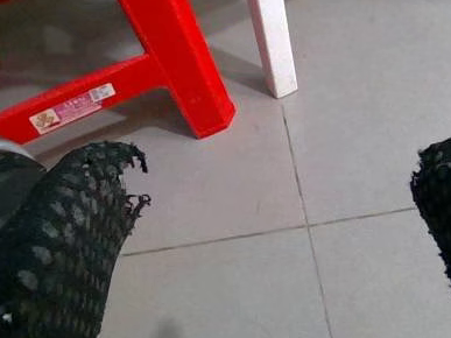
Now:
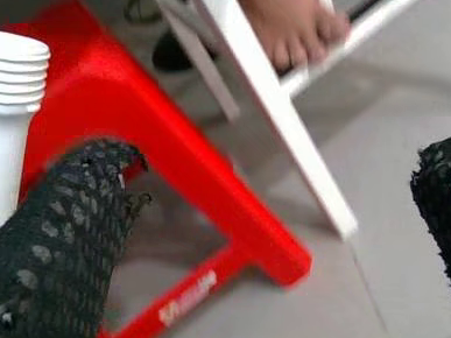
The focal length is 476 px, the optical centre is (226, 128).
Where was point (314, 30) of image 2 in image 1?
out of view
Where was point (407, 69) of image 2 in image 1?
out of view
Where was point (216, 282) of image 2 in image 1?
[116, 97]
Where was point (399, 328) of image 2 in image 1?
[316, 193]
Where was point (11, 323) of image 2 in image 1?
on the gripper
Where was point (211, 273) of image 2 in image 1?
[113, 82]
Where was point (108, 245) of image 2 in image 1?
on the gripper
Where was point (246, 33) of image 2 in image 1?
out of view
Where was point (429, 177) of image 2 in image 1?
on the gripper
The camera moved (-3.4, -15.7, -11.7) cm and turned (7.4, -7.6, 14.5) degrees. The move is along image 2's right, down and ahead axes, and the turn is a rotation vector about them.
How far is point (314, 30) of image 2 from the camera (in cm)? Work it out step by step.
Same point in image 1: out of view, so can't triangulate
Depth: about 58.6 cm
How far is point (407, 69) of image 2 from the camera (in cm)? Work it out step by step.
Same point in image 1: out of view, so can't triangulate
Depth: about 89.2 cm
